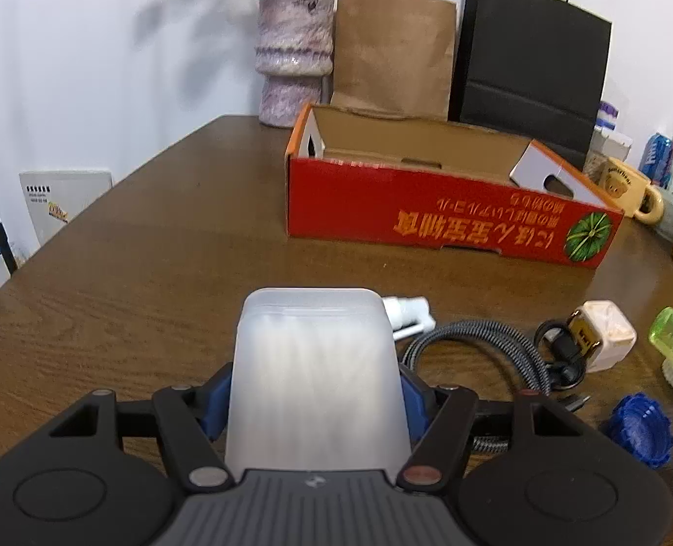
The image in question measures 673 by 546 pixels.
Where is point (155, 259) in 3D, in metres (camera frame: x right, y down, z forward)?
(-0.140, -0.011, 0.261)

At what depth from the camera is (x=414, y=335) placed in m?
0.213

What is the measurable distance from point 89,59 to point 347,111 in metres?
0.687

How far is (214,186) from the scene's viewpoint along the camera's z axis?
0.373 meters

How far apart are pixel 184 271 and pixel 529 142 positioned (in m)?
0.484

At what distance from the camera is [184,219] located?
312 millimetres

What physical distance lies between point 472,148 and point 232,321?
16.32 inches

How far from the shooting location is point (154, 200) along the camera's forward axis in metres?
0.340

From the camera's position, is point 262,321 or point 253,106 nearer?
point 262,321

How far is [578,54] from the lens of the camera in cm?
42.8

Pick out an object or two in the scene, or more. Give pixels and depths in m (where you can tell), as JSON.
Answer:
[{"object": "blue cap", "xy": [639, 436]}, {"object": "frosted tub", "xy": [314, 375], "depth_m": 0.115}]

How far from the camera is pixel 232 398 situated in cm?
10.9

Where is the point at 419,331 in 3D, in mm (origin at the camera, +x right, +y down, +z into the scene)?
(48, 34, 208)

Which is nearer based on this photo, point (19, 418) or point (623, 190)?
point (19, 418)

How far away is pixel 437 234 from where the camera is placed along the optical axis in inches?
11.73

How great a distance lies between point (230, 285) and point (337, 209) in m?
0.102

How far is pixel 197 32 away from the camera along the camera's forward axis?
23.00 inches

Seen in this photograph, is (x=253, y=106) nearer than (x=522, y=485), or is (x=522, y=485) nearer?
(x=522, y=485)
